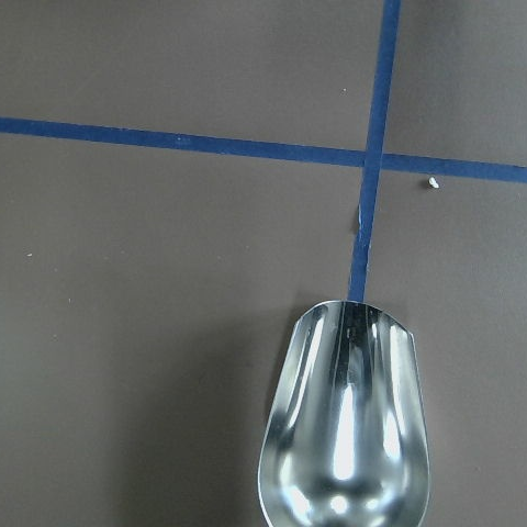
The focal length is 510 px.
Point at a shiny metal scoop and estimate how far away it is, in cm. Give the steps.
Pixel: (345, 463)
Opposite edges: (271, 413), (422, 413)
Size in pixels = 422 - 271 = 151 px
True size ~ 9.0 cm
Distance from the camera = focal length * true size / size in pixels = 510 * 9.0 / 151 = 30.4 cm
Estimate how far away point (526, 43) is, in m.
0.307
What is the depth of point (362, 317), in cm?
31.4
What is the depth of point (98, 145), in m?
0.330
